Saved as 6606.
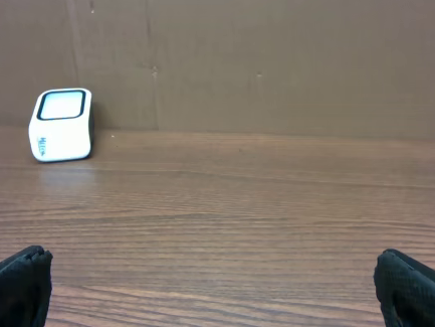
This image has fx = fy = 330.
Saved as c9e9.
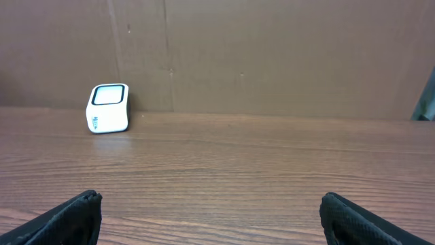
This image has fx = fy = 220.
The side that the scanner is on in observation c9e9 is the left.
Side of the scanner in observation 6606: left.
